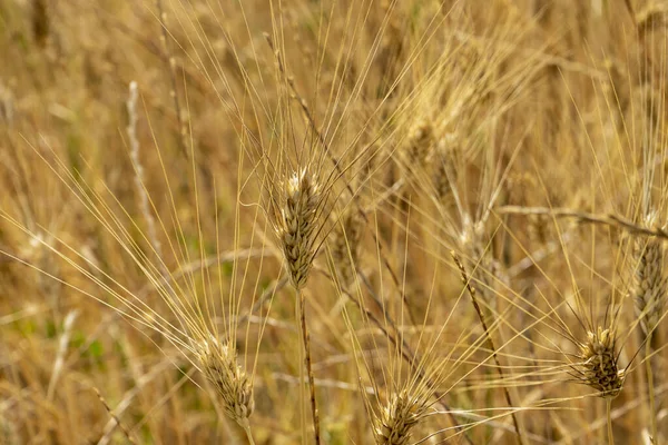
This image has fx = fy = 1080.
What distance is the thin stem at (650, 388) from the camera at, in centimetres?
The depth is 51.2 cm.

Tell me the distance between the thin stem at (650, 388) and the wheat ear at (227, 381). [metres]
roughly 0.200 m

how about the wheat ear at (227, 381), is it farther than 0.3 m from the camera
yes

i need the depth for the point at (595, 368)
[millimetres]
The point at (595, 368) sits about 487 mm away.

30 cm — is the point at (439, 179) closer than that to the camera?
no

